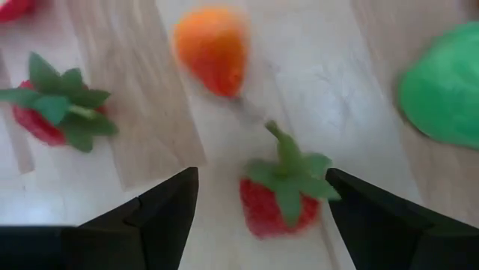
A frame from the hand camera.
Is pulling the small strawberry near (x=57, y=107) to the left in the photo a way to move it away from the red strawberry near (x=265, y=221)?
yes

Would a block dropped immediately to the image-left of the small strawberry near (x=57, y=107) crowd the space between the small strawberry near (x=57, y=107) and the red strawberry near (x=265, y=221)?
no

